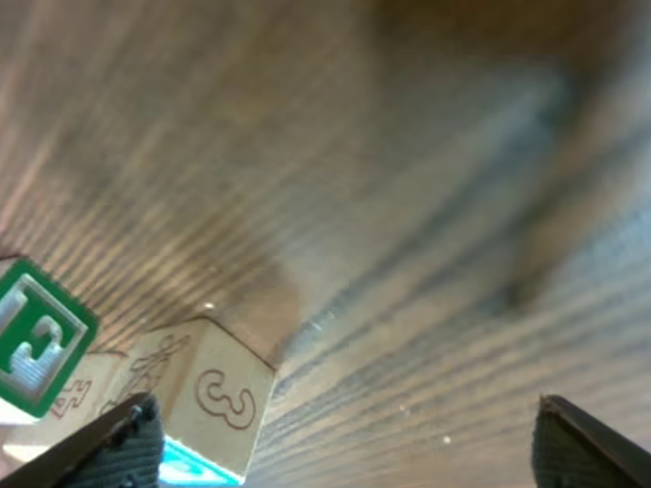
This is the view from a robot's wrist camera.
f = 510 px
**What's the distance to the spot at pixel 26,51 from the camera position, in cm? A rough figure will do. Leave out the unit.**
8

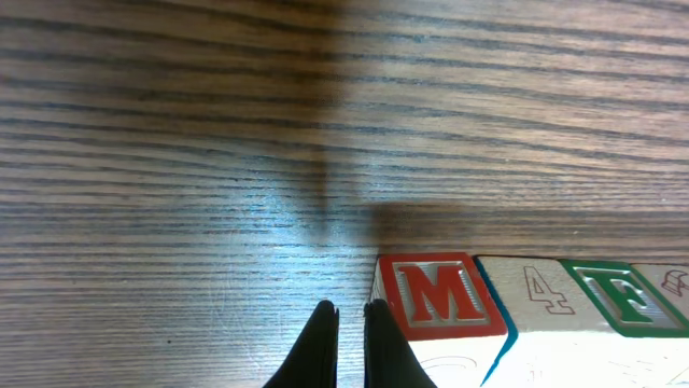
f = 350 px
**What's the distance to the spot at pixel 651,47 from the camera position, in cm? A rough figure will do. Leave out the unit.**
8

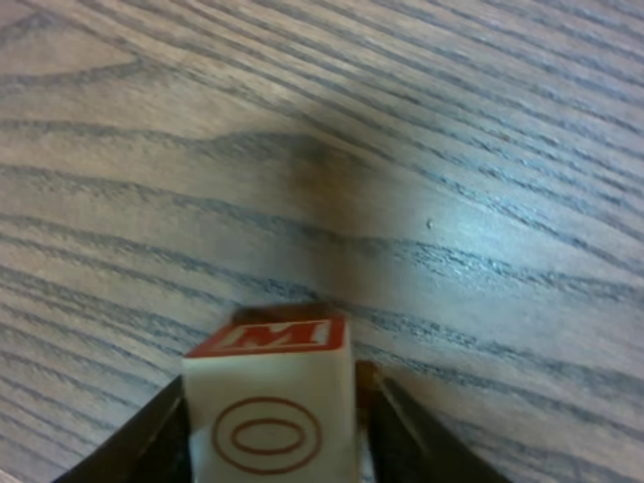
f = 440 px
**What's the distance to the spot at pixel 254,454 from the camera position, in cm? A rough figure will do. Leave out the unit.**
8

